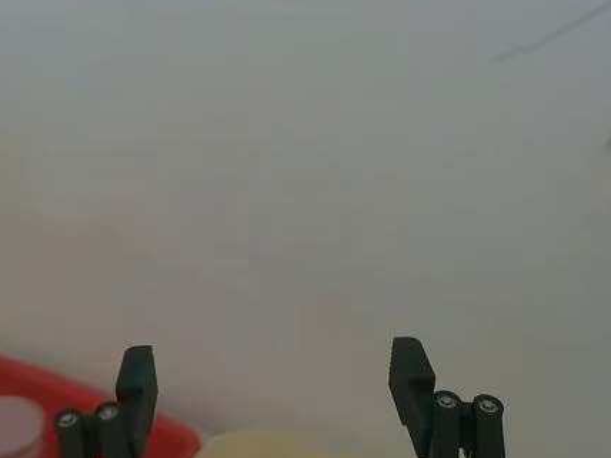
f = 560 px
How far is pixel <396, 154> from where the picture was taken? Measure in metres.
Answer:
About 0.37 m.
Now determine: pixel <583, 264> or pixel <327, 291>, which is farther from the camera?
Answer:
Pixel <327, 291>.
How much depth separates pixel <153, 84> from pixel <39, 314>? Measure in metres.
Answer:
About 0.09 m.
